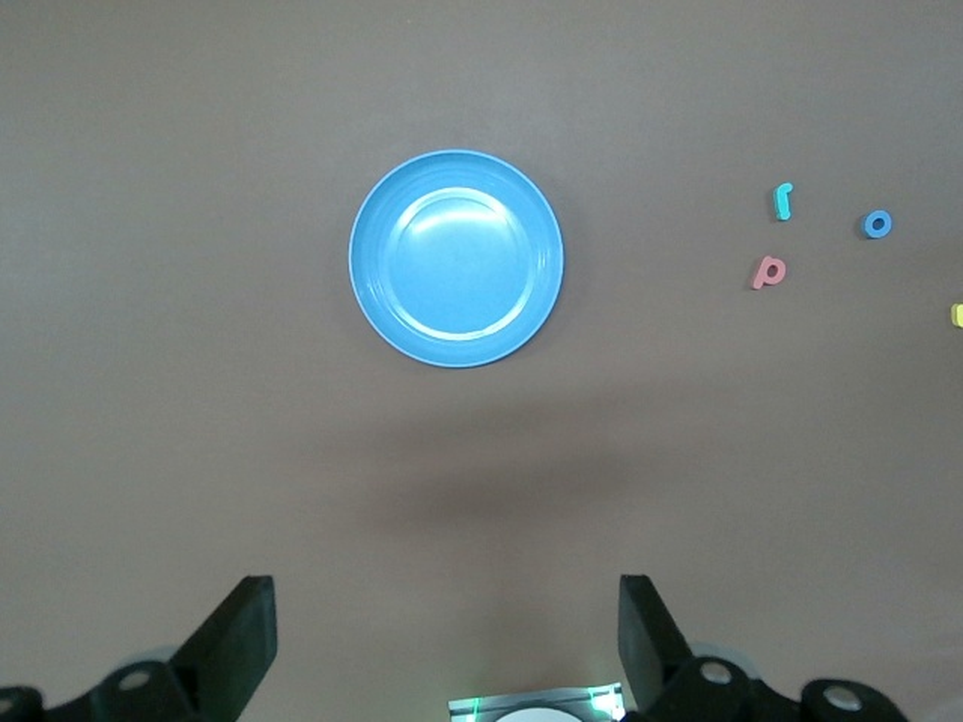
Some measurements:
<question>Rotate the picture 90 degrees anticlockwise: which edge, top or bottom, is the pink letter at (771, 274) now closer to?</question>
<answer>top</answer>
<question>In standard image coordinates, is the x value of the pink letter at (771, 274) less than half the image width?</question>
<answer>no</answer>
